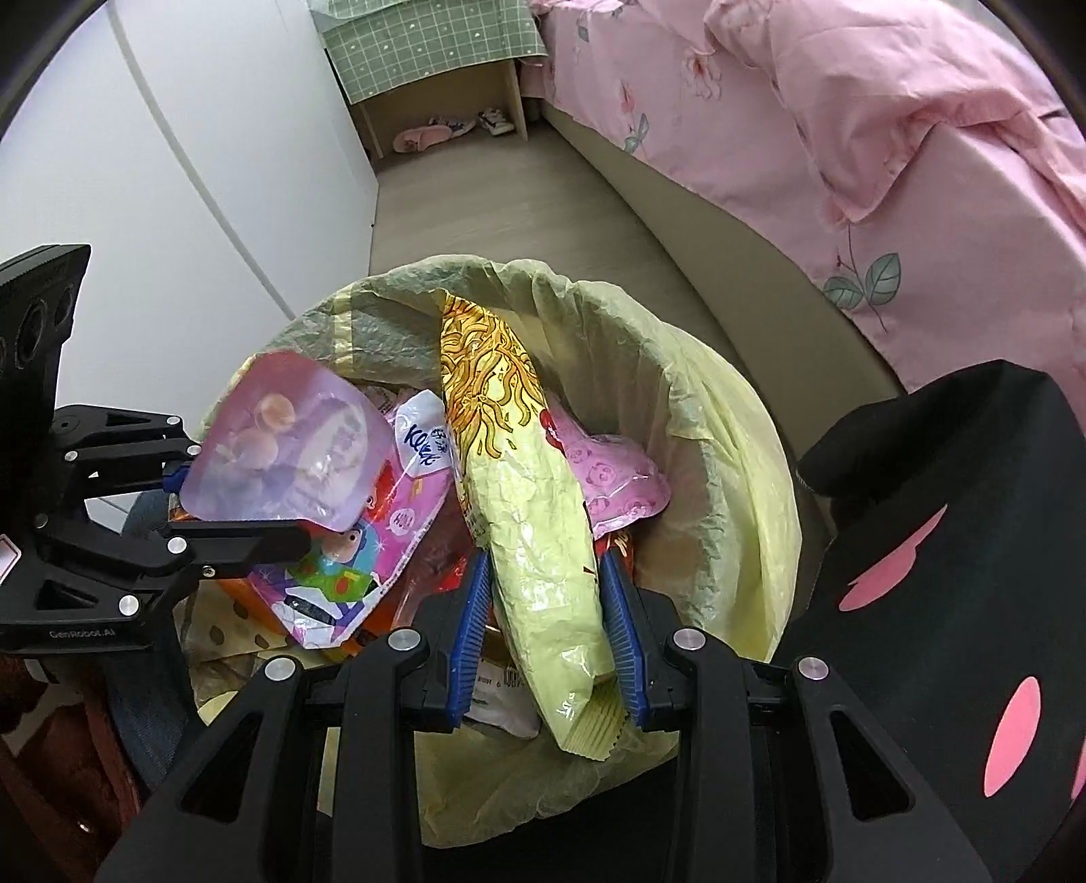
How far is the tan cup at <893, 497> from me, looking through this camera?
I can't tell, because I don't see any tan cup.

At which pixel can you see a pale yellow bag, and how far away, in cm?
<733, 434>, 12.6 centimeters

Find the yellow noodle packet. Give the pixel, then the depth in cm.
<529, 502>, 11.6 centimeters

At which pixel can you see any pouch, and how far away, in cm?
<298, 448>, 13.4 centimeters

